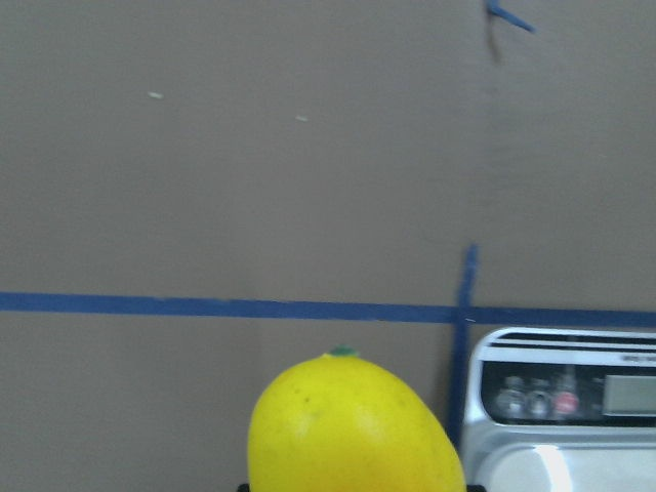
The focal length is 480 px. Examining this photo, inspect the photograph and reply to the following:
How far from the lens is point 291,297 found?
0.852ft

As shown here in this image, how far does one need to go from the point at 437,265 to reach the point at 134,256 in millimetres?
164

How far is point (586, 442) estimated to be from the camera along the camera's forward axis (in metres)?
0.240

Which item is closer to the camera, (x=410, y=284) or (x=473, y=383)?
(x=473, y=383)

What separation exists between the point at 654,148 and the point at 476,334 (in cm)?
14.6

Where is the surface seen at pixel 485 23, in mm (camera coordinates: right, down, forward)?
(87, -124, 262)

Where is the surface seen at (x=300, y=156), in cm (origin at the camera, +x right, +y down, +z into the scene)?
(-1.5, -5.0, 26.0)

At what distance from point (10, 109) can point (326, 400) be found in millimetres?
227

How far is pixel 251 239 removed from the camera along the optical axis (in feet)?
0.845

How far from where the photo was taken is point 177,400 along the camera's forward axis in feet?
0.834

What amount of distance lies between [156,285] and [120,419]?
0.241 feet

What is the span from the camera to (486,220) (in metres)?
0.264

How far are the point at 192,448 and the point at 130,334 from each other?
69 mm

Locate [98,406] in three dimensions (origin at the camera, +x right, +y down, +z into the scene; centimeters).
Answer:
(-12.1, 8.4, 25.1)

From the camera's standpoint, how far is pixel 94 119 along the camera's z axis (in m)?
0.250

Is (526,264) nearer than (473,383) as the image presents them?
No

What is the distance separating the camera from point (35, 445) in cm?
24.8

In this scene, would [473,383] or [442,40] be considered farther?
[442,40]

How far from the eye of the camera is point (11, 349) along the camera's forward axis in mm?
246

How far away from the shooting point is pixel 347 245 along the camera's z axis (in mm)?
262

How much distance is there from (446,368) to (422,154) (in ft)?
0.396
